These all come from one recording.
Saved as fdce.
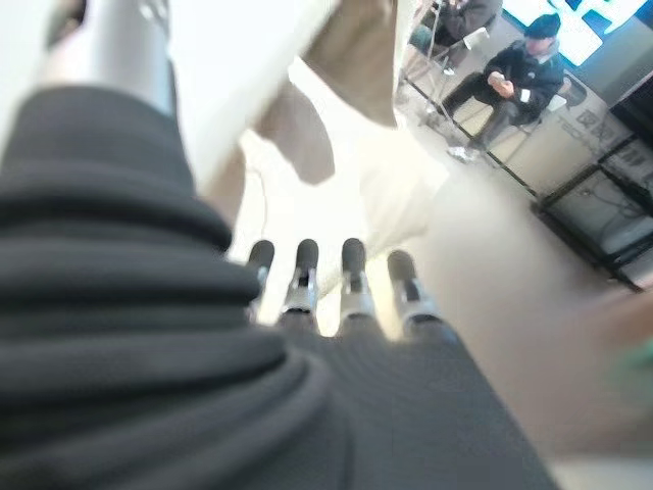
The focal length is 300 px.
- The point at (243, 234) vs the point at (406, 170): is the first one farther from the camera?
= no
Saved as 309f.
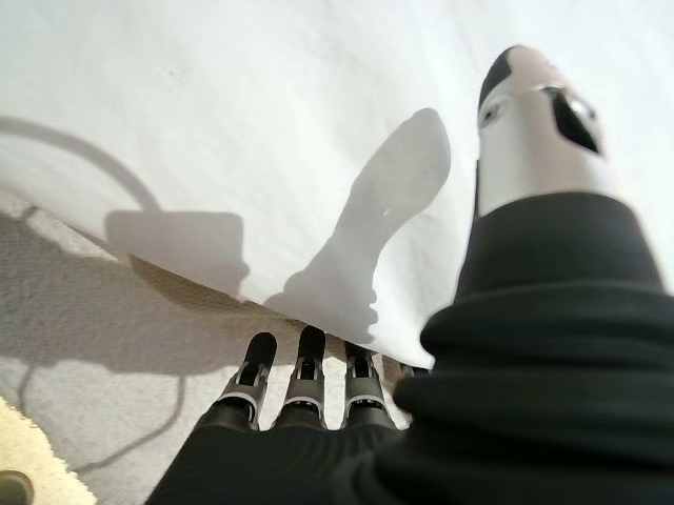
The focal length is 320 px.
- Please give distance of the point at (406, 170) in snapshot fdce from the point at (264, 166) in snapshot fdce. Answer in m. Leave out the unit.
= 0.492
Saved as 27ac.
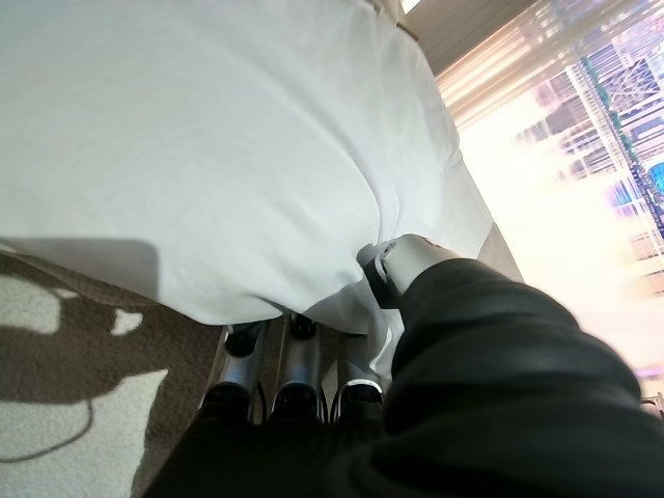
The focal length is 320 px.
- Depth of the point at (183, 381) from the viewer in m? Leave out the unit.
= 0.304
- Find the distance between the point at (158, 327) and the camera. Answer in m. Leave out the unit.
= 0.304
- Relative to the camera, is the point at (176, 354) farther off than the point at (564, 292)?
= no
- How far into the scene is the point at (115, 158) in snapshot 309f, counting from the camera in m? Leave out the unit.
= 0.119
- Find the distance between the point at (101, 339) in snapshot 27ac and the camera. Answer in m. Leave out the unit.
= 0.278
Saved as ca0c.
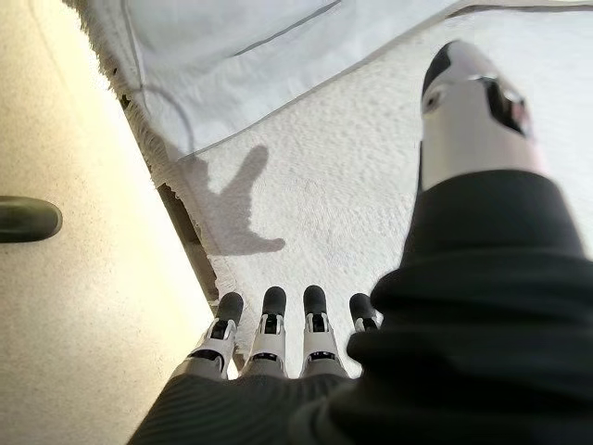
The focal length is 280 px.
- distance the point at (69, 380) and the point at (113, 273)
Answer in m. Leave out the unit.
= 0.145
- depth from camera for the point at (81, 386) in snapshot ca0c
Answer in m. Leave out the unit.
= 0.364
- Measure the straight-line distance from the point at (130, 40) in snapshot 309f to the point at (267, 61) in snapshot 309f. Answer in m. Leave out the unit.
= 0.055
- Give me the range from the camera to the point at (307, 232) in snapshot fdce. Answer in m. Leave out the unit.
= 0.481
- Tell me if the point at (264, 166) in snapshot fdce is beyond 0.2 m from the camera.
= yes
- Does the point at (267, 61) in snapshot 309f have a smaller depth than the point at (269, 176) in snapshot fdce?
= yes
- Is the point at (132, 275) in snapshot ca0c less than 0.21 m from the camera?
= no
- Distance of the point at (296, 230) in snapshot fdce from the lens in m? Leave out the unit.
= 0.460
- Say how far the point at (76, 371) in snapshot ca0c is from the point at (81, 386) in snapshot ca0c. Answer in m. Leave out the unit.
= 0.021
